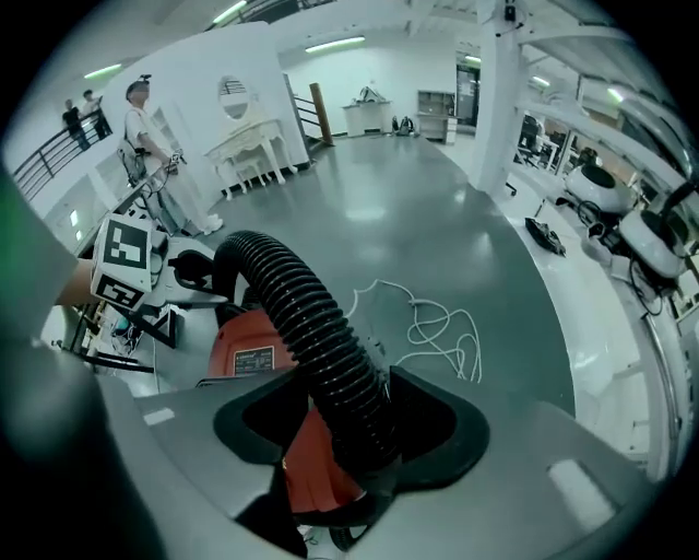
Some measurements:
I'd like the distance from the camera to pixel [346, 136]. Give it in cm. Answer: I'd say 304 cm.
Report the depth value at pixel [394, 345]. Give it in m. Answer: That's 0.54 m.
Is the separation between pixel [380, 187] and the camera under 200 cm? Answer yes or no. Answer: Yes
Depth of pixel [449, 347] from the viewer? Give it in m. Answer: It's about 0.50 m away.
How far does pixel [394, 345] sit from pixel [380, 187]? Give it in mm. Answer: Best guess: 1210 mm.
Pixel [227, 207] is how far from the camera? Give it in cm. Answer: I'd say 184 cm.
